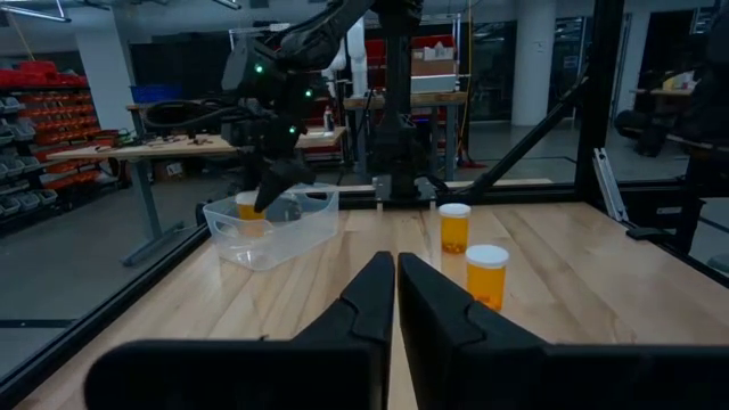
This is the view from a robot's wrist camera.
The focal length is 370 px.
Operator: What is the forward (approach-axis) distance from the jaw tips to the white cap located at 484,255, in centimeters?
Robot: 26.7 cm
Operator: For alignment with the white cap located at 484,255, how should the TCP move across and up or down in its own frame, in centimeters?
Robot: 11.8 cm to the right, 13.2 cm down
